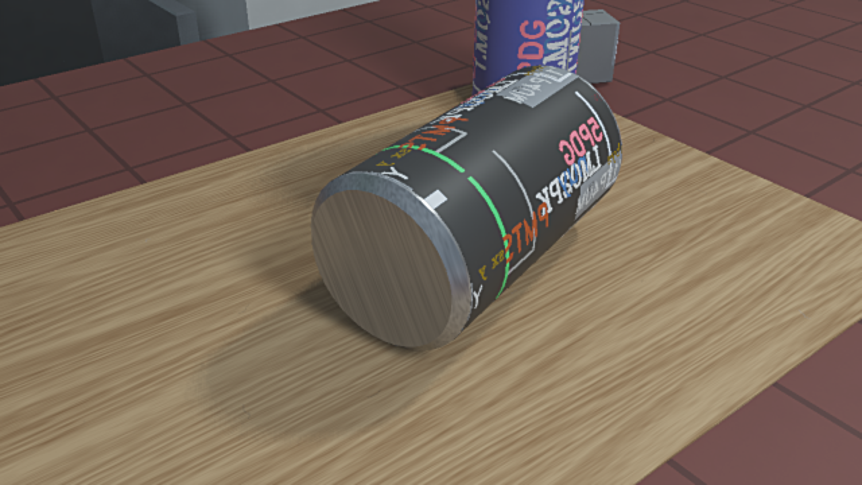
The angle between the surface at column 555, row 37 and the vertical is 0 degrees.
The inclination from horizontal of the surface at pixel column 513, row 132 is 24 degrees.
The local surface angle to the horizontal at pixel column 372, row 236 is 90 degrees.
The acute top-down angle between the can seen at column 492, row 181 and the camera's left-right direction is 55 degrees.
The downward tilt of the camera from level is 33 degrees.
